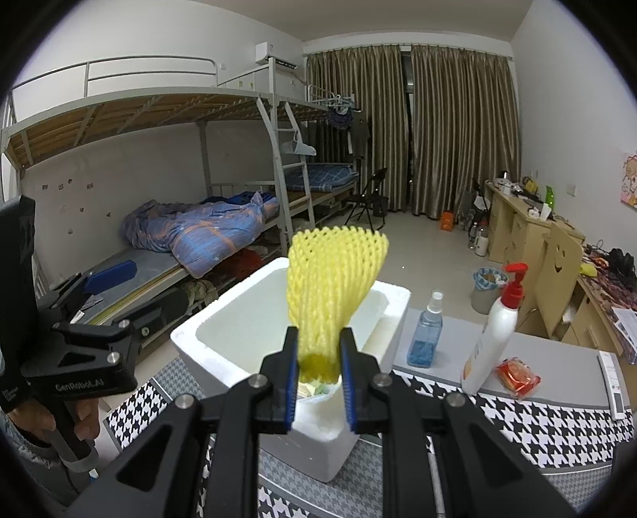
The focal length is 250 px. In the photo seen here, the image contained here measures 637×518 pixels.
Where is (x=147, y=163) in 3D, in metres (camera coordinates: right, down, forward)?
(-1.536, -0.969, 1.629)

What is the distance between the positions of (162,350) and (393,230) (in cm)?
272.8

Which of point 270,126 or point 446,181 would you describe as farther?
point 446,181

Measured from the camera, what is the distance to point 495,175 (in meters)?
2.604

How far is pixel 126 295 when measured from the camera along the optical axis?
1.001 m

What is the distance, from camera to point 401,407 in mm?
62

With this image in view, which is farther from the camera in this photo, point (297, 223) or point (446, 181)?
point (446, 181)

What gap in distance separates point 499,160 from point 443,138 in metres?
0.892

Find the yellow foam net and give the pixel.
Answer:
[335, 279]

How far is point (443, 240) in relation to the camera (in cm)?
263.2

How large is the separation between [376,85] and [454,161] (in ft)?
5.280

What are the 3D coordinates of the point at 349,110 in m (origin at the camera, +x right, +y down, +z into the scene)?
(0.362, -1.909, 2.442)

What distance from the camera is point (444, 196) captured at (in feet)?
10.281

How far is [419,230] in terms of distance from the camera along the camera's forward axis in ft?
9.640

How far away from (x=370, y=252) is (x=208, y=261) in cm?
126.8

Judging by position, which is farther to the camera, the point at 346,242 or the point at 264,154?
the point at 264,154

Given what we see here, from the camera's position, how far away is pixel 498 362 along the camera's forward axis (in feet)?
1.025

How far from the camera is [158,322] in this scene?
0.113 meters
